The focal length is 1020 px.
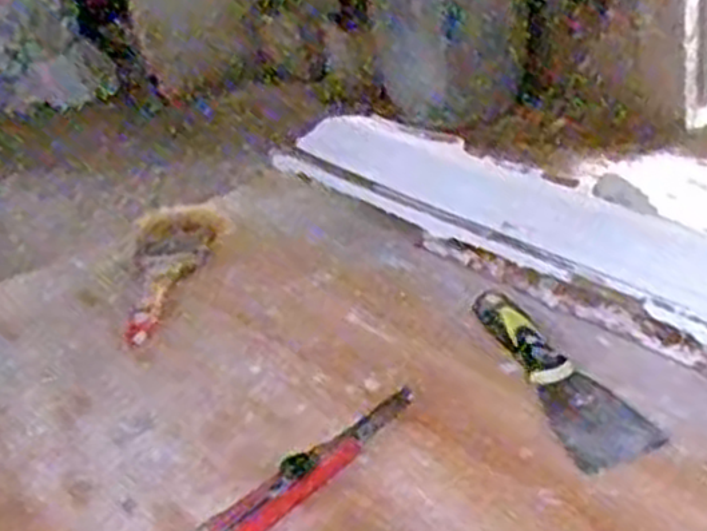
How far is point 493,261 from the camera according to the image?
0.809 meters

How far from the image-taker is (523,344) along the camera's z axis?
707 mm

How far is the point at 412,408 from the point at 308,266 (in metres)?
0.218

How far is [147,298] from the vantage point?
82.9 cm

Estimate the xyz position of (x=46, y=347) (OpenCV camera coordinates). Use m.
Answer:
(-0.237, 0.063, 0.798)

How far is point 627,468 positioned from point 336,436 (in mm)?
183

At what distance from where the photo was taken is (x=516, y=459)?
0.619m

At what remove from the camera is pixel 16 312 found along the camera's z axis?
88.4 cm

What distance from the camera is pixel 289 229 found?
2.957 feet

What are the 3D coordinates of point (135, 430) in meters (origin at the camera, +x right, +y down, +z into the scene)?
(-0.144, 0.110, 0.683)

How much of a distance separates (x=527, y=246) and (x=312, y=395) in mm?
197

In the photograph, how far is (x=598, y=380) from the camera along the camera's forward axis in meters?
0.667

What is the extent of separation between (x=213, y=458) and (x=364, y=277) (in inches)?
9.55

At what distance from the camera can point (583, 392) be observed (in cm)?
66.0

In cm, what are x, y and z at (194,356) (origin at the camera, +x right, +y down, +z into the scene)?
(-11.7, 6.8, 76.1)

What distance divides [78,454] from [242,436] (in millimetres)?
111

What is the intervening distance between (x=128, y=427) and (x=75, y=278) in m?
0.263

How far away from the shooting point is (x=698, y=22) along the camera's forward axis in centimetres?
275.4
